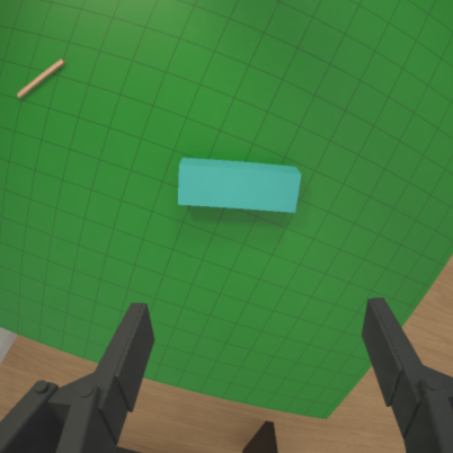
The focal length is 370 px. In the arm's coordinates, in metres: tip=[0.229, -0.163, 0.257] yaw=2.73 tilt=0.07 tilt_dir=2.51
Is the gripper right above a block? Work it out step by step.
Block: at (238, 185)
Where the gripper would land: (235, 156)
Offset right in the picture: about 0.001 m
Offset up in the picture: about -0.022 m
Picture right, in the arm's axes = (cos(yaw), sin(yaw)) = (cos(2.73), sin(2.73)) = (-0.916, 0.400)
Picture up, in the arm's axes = (-sin(yaw), cos(yaw)) = (-0.400, -0.916)
Move = offset right * picture right + offset up * picture up = 0.001 * (-0.916, 0.400) + (-0.022) * (-0.400, -0.916) = (0.008, 0.021) m
Goal = tip + move = (0.229, -0.163) + (0.008, 0.021) = (0.237, -0.142) m
Length of the move = sqrt(0.008^2 + 0.021^2) = 0.022 m
Lined up (within 0.02 m)? 0.022 >= 0.02, so no
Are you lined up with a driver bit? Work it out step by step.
Driver bit: at (41, 78)
Where the gripper would land: (235, 156)
Offset right in the picture: about -0.196 m
Offset up in the picture: about 0.106 m
Picture right, in the arm's axes = (cos(yaw), sin(yaw)) = (cos(2.73), sin(2.73)) = (-0.916, 0.400)
Picture up, in the arm's axes = (-sin(yaw), cos(yaw)) = (-0.400, -0.916)
Move = offset right * picture right + offset up * picture up = -0.196 * (-0.916, 0.400) + 0.106 * (-0.400, -0.916) = (0.137, -0.175) m
Goal = tip + move = (0.229, -0.163) + (0.137, -0.175) = (0.366, -0.338) m
Length of the move = sqrt(0.137^2 + (-0.175)^2) = 0.222 m
Lined up (within 0.02 m)? 0.222 >= 0.02, so no
